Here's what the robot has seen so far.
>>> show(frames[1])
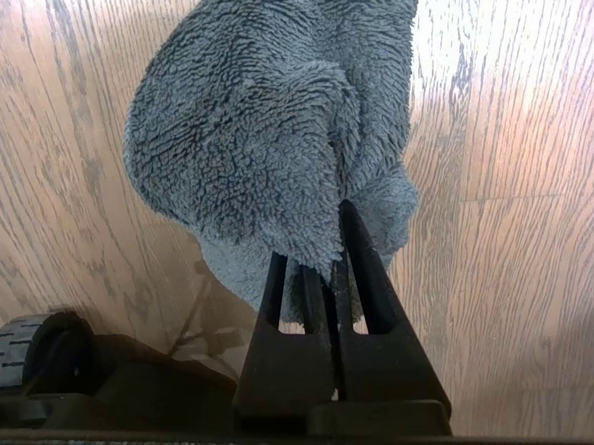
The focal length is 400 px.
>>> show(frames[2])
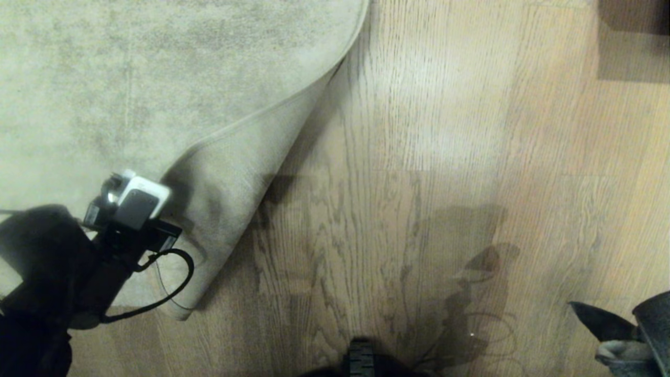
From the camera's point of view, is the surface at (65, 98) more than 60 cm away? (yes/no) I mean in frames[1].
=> No.
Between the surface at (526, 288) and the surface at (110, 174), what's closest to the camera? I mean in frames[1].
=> surface at (110, 174)
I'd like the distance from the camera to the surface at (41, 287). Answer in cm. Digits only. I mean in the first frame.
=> 49.4
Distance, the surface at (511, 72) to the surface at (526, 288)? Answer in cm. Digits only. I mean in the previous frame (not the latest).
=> 27.5
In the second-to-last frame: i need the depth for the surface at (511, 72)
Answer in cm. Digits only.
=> 40.9
